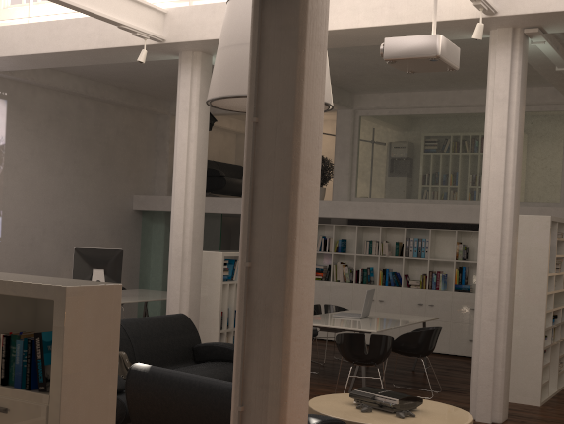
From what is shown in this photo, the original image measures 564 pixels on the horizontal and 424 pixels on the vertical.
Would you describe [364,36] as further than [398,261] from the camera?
No

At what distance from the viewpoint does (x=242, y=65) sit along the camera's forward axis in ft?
29.5

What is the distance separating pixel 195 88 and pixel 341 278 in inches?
262

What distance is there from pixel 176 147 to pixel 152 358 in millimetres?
4182

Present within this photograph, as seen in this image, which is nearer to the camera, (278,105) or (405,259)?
(278,105)

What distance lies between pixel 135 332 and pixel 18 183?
7.80 m

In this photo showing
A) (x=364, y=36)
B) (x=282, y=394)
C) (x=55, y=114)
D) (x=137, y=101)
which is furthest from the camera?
(x=137, y=101)

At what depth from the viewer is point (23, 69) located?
1560cm

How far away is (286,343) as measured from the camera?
5.63 meters

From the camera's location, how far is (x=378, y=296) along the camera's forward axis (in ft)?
59.9

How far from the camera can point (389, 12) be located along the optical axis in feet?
37.3

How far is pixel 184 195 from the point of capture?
13436 millimetres

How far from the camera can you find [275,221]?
5683mm

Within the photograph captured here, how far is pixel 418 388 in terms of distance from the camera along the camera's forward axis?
44.3ft

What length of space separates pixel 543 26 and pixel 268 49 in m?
6.56

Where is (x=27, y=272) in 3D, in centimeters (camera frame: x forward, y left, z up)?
(1739, 519, -123)

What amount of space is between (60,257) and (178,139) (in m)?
6.09

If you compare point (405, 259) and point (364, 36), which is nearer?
point (364, 36)

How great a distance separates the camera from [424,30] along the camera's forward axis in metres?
11.7

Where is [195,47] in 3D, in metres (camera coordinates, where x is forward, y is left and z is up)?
(13.23, 1.31, 2.48)

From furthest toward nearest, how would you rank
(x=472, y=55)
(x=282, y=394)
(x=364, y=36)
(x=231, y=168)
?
(x=231, y=168) → (x=472, y=55) → (x=364, y=36) → (x=282, y=394)

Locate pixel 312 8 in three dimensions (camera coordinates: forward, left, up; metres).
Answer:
(5.75, -0.19, 1.32)

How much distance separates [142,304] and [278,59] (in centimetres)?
1582
